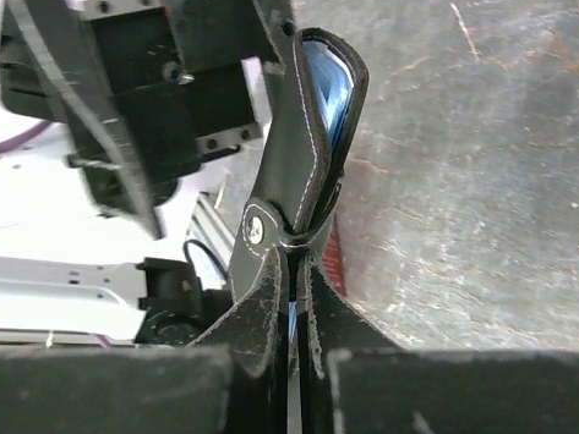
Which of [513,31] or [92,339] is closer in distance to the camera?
[513,31]

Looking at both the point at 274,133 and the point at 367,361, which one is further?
the point at 274,133

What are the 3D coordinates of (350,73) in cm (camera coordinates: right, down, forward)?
(1.8, -4.1, 13.7)

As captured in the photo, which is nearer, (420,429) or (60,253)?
(420,429)

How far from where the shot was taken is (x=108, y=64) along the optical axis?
0.233 metres

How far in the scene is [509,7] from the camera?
340mm

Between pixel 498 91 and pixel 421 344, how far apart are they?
19.5 cm

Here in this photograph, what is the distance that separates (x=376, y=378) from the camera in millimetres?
33

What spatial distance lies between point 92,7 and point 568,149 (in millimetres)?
277

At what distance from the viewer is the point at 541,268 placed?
11.42 inches

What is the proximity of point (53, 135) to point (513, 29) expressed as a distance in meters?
0.343

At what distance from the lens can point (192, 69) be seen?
0.242m

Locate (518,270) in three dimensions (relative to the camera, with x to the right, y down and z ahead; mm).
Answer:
(147, 34, 303)

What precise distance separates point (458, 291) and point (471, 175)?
0.085m

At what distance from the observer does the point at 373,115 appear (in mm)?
456

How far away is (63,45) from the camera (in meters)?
0.203

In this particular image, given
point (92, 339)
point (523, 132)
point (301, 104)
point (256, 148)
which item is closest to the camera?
point (301, 104)

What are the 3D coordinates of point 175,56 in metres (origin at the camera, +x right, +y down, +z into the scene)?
(-0.058, -0.082, 0.244)

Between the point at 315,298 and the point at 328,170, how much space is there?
0.040m

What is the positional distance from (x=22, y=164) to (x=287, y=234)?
0.274m

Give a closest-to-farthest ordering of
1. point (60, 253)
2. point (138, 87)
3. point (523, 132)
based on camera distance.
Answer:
1. point (138, 87)
2. point (523, 132)
3. point (60, 253)

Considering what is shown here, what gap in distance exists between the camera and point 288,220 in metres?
0.141

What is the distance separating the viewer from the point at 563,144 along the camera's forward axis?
29.0cm
